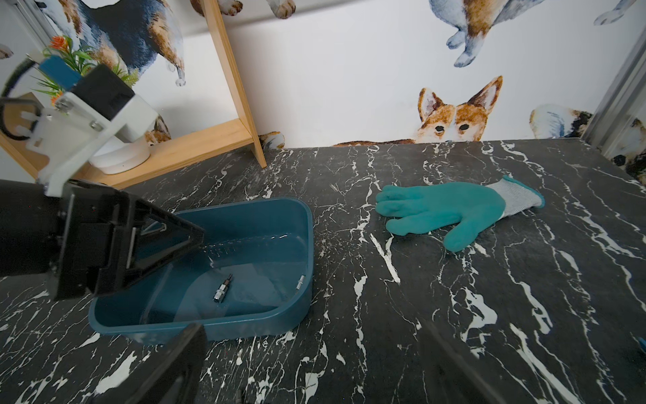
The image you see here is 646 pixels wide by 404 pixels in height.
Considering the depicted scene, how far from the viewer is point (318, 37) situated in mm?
465

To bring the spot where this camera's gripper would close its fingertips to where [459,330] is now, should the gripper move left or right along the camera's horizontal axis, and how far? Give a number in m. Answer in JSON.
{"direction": "right", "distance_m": 0.148}

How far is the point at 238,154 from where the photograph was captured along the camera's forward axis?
1.992 ft

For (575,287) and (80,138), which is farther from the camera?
(575,287)

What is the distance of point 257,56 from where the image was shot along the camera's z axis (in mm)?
511

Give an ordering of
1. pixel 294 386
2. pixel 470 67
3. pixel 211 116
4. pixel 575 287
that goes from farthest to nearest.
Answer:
pixel 211 116
pixel 470 67
pixel 575 287
pixel 294 386

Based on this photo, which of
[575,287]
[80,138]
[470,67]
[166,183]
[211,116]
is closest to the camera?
[80,138]

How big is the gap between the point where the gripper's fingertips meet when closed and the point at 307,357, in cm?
16.9

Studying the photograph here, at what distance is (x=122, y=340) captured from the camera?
10.98 inches

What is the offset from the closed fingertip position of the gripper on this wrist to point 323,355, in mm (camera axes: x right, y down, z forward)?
(10, 94, 137)

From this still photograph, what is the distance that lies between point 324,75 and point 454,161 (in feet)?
1.06

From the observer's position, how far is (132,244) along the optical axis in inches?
7.43

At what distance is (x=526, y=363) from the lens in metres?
0.20

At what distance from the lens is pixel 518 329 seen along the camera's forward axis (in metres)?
0.22

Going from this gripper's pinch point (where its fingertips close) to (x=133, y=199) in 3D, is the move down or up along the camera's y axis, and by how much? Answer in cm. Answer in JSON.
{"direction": "up", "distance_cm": 5.5}

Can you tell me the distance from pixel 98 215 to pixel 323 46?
0.47 meters

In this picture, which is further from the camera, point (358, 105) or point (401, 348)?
point (358, 105)

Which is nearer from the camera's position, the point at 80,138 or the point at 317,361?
the point at 80,138

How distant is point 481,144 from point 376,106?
0.756 ft

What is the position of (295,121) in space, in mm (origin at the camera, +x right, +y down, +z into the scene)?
(-46, -198, 582)

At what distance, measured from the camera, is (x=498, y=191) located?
34.5cm

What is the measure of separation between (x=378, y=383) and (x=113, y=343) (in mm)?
314

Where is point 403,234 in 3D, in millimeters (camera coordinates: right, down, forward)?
(127, 40, 317)

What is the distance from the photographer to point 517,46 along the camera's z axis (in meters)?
0.41

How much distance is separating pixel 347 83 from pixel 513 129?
1.205 ft

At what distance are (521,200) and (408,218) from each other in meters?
0.17

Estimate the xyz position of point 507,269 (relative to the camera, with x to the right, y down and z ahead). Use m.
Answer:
(0.230, 0.071, 0.266)
